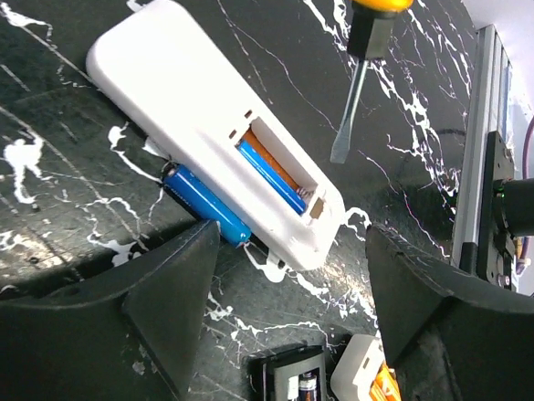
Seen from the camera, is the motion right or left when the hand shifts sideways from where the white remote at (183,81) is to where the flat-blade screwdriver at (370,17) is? right
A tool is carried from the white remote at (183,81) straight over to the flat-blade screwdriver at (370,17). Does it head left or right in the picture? right
